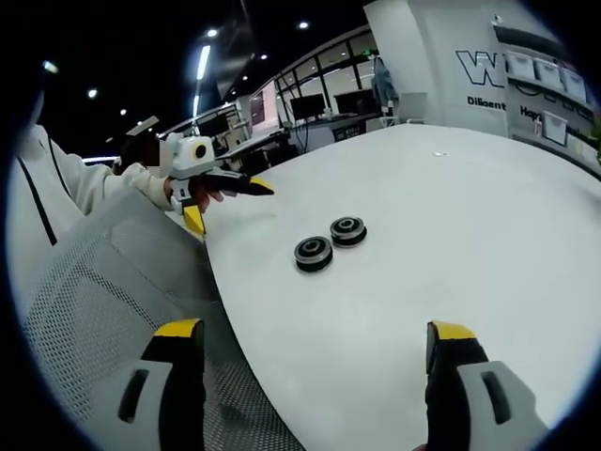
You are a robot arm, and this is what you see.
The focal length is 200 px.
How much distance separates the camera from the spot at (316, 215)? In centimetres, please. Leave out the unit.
31.5
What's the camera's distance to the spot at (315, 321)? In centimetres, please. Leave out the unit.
16.2
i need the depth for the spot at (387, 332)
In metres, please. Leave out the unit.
0.135
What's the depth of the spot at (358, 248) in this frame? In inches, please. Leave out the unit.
8.9
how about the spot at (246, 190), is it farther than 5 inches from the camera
Yes.
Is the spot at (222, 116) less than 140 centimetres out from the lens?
No.
